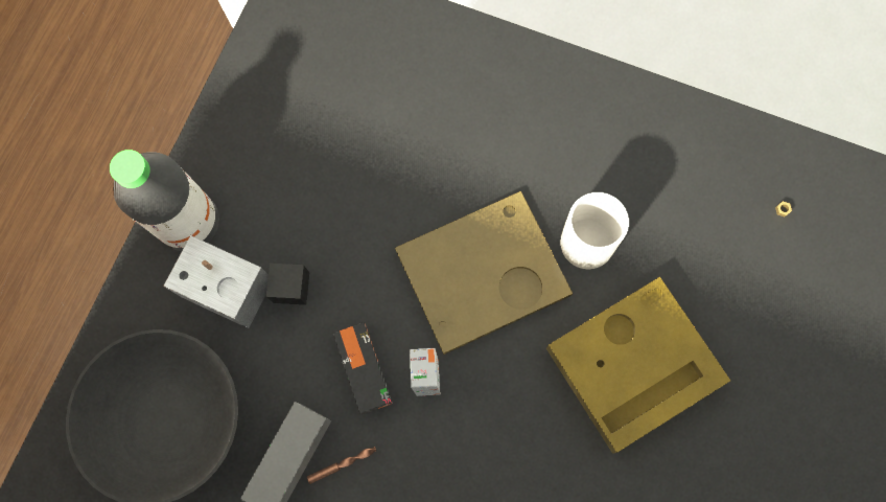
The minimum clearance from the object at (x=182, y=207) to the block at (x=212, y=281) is 0.2 inches.
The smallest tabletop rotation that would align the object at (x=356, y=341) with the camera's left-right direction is 70°.
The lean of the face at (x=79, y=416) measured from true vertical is 24°.
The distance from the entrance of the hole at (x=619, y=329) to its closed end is 0.4 inches.
